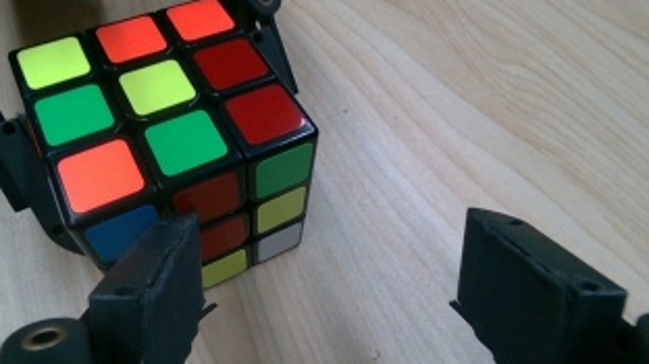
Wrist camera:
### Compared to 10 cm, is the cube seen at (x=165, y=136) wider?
No.

